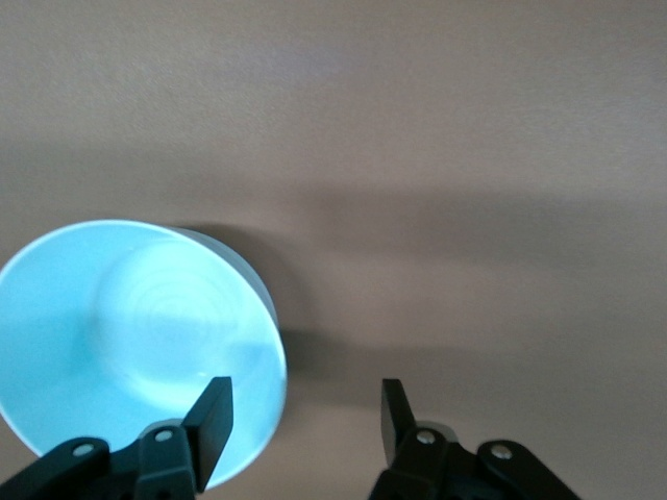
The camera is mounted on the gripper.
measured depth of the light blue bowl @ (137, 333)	0.19 meters
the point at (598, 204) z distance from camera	0.18 meters
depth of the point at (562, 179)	0.18 meters
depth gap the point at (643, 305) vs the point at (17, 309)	0.03 meters
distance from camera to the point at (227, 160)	0.18 meters
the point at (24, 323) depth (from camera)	0.16 meters
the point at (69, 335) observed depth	0.18 meters
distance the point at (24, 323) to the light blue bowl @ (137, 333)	0.04 meters
